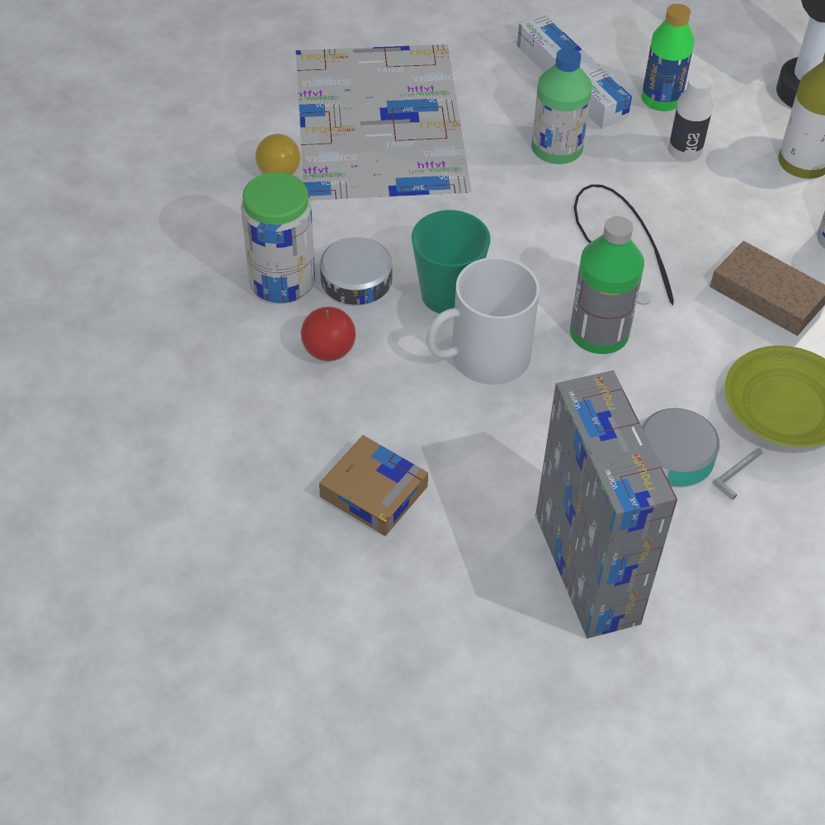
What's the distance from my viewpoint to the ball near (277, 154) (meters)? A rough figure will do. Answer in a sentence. The ball near (277, 154) sits about 1.8 meters away.
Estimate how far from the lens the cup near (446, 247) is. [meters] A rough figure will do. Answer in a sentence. It's roughly 1.7 meters from the lens.
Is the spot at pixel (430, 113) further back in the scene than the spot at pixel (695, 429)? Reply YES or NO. YES
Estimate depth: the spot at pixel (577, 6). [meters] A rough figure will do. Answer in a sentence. It's 2.0 meters away.
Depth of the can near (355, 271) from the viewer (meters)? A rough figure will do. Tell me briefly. Looks like 1.7 meters.
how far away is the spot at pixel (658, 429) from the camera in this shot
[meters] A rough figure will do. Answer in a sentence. That's 1.5 meters.
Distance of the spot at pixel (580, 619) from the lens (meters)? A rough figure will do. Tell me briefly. Somewhere near 1.4 meters.
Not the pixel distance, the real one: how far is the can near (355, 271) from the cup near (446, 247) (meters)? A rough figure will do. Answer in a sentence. That's roughly 0.1 meters.
